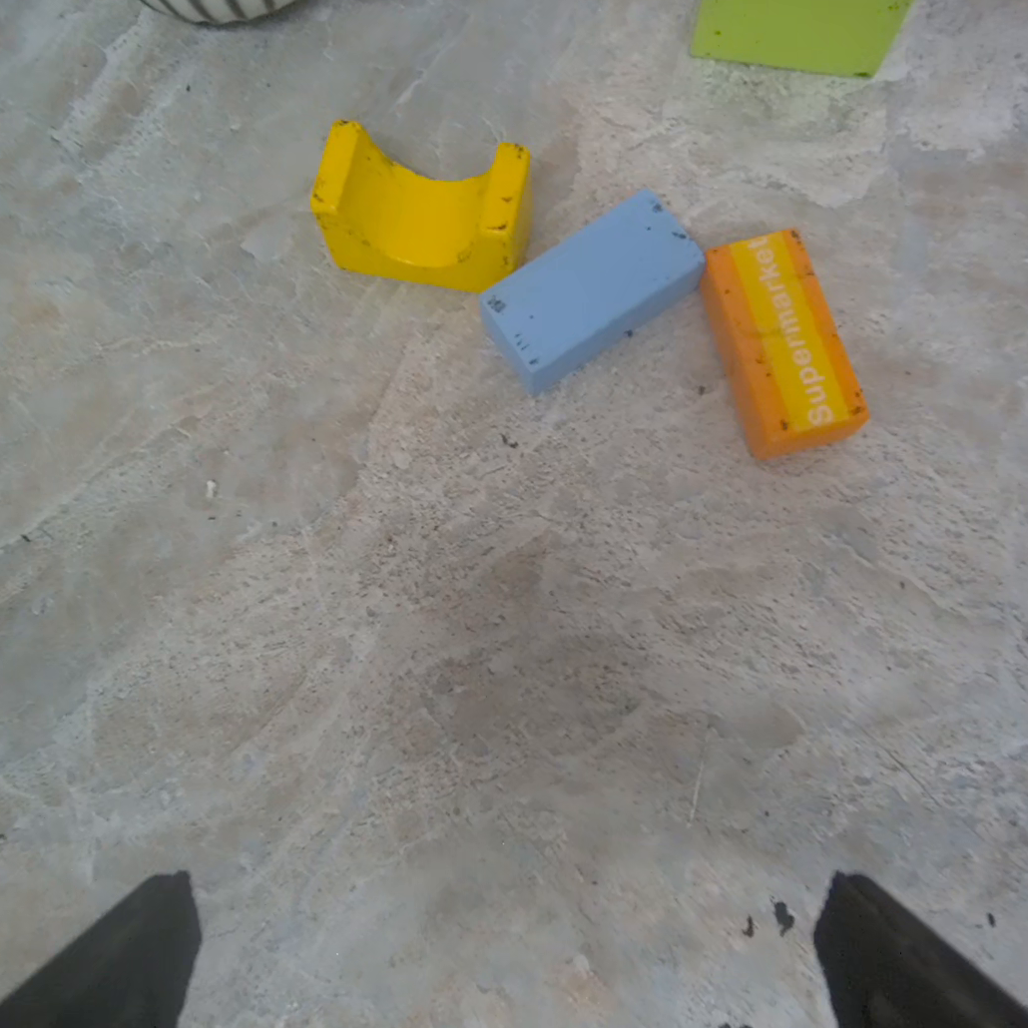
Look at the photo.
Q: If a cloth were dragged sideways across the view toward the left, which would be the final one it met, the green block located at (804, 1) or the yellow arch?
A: The yellow arch.
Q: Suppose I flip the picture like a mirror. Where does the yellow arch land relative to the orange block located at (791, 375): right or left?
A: Right.
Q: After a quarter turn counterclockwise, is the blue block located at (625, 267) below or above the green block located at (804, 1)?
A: Below.
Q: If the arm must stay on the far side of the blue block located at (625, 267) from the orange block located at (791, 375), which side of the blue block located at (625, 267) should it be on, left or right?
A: Left.
